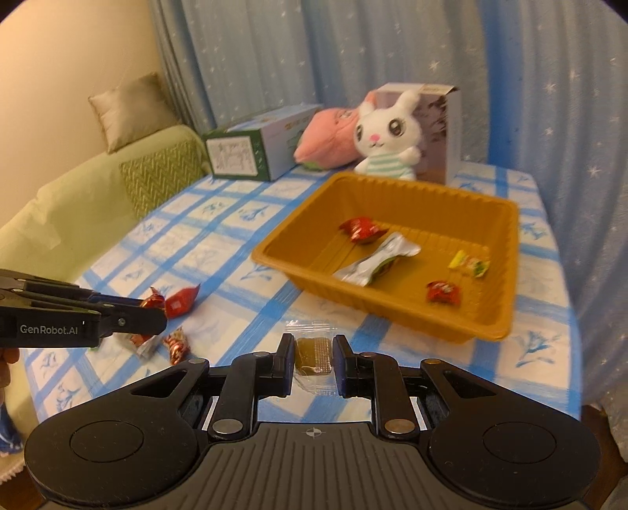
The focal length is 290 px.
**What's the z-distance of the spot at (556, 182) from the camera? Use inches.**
around 18.2 in

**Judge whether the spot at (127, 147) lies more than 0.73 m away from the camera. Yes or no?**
yes

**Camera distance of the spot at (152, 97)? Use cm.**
around 126.0 cm

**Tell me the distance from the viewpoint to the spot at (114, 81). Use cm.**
around 115.6 cm

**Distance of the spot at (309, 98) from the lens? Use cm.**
around 83.9 cm

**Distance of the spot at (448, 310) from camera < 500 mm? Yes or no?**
yes

